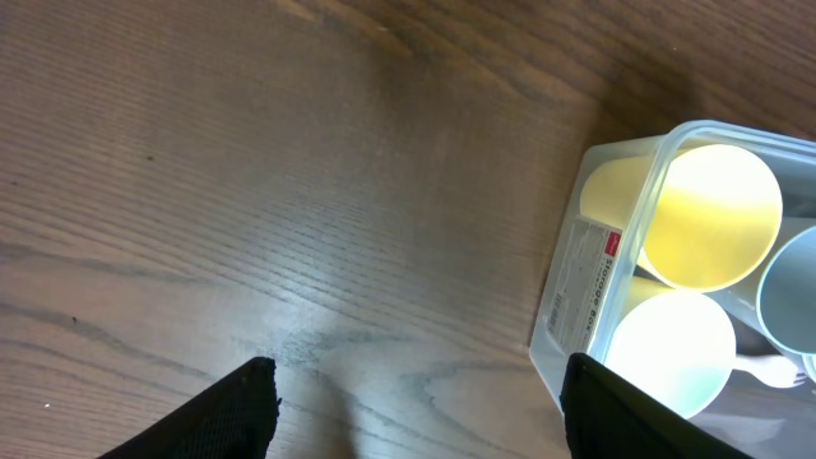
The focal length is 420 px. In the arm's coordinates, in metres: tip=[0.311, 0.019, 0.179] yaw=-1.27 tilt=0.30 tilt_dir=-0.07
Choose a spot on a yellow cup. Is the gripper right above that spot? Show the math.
Yellow cup: at (718, 212)
Spot straight below the gripper: (378, 231)
Error right in the image ≈ 0.187 m
Error up in the image ≈ 0.022 m
Image right, in the arm's axes = (cos(yaw), sin(yaw)) = (cos(-1.27), sin(-1.27)) = (0.296, -0.955)
Image up, in the arm's axes = (-sin(yaw), cos(yaw)) = (0.955, 0.296)
Move = error right × image right + error up × image up = 0.187 × (0.296, -0.955) + 0.022 × (0.955, 0.296) = (0.076, -0.172) m
Goal = tip + move = (0.311, 0.019) + (0.076, -0.172) = (0.387, -0.153) m
Distance to move = √(0.076² + (-0.172)²) = 0.188 m
Lined up (within 0.02 m)? 0.188 ≥ 0.02, so no
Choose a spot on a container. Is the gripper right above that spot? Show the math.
Container: at (593, 267)
Spot straight below the gripper: (378, 231)
Error right in the image ≈ 0.117 m
Error up in the image ≈ -0.009 m
Image right, in the arm's axes = (cos(yaw), sin(yaw)) = (cos(-1.27), sin(-1.27)) = (0.296, -0.955)
Image up, in the arm's axes = (-sin(yaw), cos(yaw)) = (0.955, 0.296)
Move = error right × image right + error up × image up = 0.117 × (0.296, -0.955) + (-0.009) × (0.955, 0.296) = (0.026, -0.114) m
Goal = tip + move = (0.311, 0.019) + (0.026, -0.114) = (0.337, -0.095) m
Distance to move = √(0.026² + (-0.114)²) = 0.117 m
Lined up (within 0.02 m)? 0.117 ≥ 0.02, so no
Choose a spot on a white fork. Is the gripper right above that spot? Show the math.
White fork: at (772, 369)
Spot straight below the gripper: (378, 231)
Error right in the image ≈ 0.306 m
Error up in the image ≈ -0.111 m
Image right, in the arm's axes = (cos(yaw), sin(yaw)) = (cos(-1.27), sin(-1.27)) = (0.296, -0.955)
Image up, in the arm's axes = (-sin(yaw), cos(yaw)) = (0.955, 0.296)
Move = error right × image right + error up × image up = 0.306 × (0.296, -0.955) + (-0.111) × (0.955, 0.296) = (-0.015, -0.325) m
Goal = tip + move = (0.311, 0.019) + (-0.015, -0.325) = (0.296, -0.306) m
Distance to move = √((-0.015)² + (-0.325)²) = 0.325 m
Lined up (within 0.02 m)? 0.325 ≥ 0.02, so no
